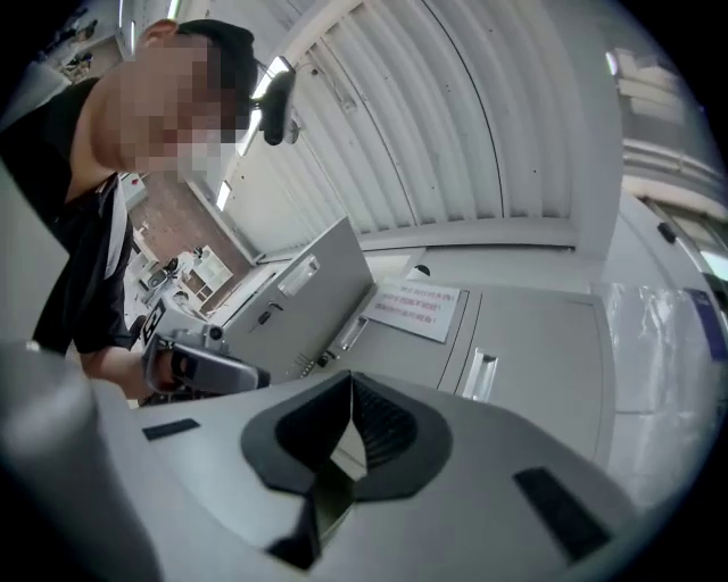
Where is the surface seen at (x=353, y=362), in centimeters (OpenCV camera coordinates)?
(-0.9, 15.7, 36.2)

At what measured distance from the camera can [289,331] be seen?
35.3cm

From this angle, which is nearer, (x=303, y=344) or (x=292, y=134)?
(x=303, y=344)

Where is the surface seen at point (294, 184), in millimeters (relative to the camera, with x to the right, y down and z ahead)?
(-793, -1330, 1899)

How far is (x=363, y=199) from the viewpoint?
5.228ft

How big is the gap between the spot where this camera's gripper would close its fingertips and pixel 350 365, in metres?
0.275

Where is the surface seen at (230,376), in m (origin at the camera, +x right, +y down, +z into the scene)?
(-0.104, 0.071, 0.114)

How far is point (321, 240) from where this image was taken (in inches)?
15.01

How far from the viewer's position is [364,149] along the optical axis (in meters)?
1.198

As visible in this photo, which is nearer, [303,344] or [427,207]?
[303,344]

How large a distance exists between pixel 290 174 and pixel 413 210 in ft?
5.029

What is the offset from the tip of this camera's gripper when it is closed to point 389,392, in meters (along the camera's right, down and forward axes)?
(0.024, 0.001, -0.024)

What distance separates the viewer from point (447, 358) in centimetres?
29.1

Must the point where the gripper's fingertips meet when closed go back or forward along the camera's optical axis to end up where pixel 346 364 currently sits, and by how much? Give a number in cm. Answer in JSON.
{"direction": "forward", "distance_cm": 25.8}

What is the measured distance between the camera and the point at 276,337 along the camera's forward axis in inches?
13.07

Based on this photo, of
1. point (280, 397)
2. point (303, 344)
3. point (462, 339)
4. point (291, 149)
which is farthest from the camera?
point (291, 149)

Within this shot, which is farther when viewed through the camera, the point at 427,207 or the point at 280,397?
the point at 427,207

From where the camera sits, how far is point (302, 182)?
1.807 m

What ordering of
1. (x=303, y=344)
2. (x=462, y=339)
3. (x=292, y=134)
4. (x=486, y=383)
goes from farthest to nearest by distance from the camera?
(x=292, y=134) → (x=303, y=344) → (x=462, y=339) → (x=486, y=383)

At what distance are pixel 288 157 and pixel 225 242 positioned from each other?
3.332 meters

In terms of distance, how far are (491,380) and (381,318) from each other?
0.265 meters

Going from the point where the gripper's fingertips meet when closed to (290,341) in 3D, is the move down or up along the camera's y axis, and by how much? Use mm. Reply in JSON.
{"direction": "down", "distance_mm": 60}

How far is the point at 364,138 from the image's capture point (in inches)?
43.98

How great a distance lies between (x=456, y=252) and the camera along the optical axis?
1.185 meters

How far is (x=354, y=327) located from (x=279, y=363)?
0.644ft

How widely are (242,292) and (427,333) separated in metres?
4.149

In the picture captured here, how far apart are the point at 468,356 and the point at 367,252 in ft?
5.289
